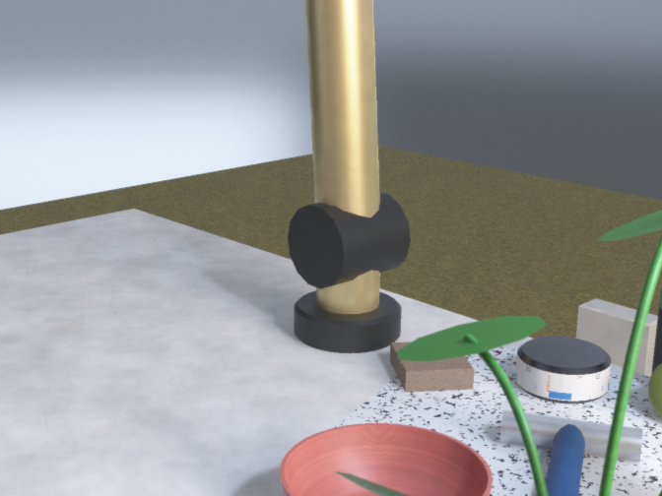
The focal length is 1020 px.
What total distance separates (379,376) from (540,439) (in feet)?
0.637

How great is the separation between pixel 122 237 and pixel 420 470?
2.561ft

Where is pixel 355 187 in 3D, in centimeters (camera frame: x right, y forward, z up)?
(2.4, 100.5, 6.0)

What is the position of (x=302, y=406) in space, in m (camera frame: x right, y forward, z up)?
(-0.025, 0.909, -0.141)

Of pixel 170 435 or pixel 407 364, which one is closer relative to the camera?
pixel 170 435

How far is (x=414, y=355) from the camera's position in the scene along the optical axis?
421 millimetres

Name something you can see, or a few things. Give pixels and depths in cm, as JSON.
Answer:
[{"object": "hammer", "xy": [569, 446], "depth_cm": 79.0}, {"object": "box", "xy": [431, 373], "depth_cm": 93.8}, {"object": "can", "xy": [562, 370], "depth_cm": 91.2}]

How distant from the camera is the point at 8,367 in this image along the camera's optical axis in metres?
0.983

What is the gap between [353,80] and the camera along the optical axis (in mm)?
981

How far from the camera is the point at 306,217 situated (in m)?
1.020

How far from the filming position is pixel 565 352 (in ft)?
3.104

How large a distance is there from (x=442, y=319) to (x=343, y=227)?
7.87 inches

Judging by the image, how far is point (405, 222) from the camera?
1043 millimetres

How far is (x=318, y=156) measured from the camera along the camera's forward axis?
1.011 meters

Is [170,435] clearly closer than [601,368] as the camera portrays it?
Yes

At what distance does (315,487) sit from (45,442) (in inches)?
9.78

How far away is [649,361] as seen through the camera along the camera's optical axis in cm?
207.0
